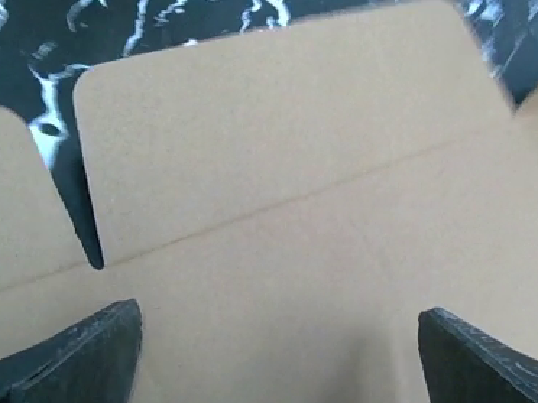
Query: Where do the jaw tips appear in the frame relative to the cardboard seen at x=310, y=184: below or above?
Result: In the frame, the jaw tips are below the cardboard seen at x=310, y=184.
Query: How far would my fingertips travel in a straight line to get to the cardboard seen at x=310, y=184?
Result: The gap is 62 mm.
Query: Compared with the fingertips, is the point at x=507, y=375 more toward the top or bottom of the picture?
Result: The point at x=507, y=375 is closer to the bottom edge than the fingertips.
